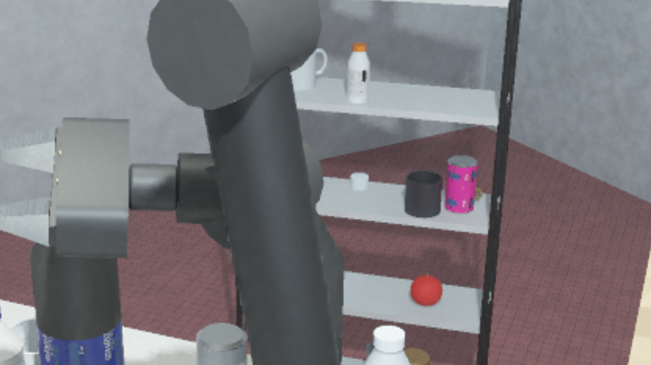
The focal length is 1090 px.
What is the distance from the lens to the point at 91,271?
1.046 meters

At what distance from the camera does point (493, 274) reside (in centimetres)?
273.4

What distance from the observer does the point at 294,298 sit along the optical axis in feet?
2.413

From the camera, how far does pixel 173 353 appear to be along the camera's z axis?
1339 millimetres

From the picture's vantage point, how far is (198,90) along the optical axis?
0.686 m

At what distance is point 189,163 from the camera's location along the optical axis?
90.7 cm
